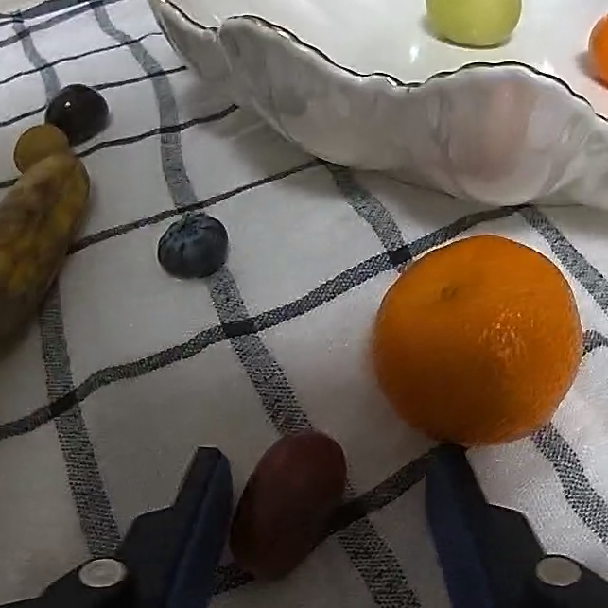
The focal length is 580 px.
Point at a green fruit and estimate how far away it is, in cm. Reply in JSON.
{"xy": [472, 1], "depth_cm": 24.2}
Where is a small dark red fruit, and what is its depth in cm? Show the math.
Position in the image: (288, 513)
Endpoints: (247, 484), (326, 524)
Size in the image = √((326 − 247)² + (524 − 484)²) = 89 px
Actual size ≈ 1.8 cm
Distance = focal length × actual size / size in the image = 580 × 1.8 / 89 = 11.7 cm
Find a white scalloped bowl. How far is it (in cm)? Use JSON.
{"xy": [472, 150], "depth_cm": 13.6}
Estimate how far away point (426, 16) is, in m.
0.289
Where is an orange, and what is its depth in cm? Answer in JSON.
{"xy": [476, 338], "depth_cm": 11.0}
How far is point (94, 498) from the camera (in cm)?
12.5
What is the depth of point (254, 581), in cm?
11.2
